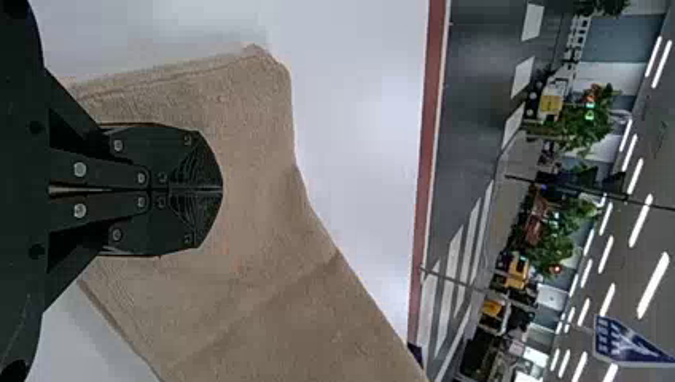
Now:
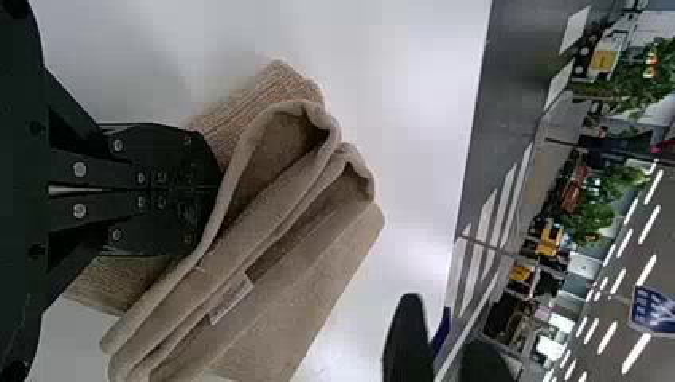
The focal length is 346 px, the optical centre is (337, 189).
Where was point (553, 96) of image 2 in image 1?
[508, 136]
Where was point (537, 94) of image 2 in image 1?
[493, 134]
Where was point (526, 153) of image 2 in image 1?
[488, 190]
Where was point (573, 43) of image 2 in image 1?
[523, 89]
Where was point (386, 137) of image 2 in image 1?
[327, 187]
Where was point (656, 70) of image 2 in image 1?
[595, 113]
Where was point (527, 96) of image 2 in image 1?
[485, 136]
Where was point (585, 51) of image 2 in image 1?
[533, 96]
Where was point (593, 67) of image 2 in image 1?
[541, 110]
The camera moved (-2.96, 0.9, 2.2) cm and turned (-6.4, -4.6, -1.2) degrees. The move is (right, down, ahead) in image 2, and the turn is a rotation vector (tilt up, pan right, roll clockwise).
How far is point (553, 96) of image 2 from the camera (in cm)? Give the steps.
Same point in image 1: (508, 136)
Lens distortion: small
With the camera's turn undone = (508, 136) rotated by (6.4, 4.6, 1.2) degrees = (550, 96)
Parallax in x = 550 - 553 = -3 px, too small to triangulate
Estimated depth ≈ 622.3 cm
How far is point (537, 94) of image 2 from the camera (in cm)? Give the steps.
Same point in image 1: (493, 134)
Lens distortion: small
With the camera's turn undone = (493, 134) rotated by (6.4, 4.6, 1.2) degrees = (534, 94)
Parallax in x = 534 - 537 = -3 px, too small to triangulate
Estimated depth ≈ 509.0 cm
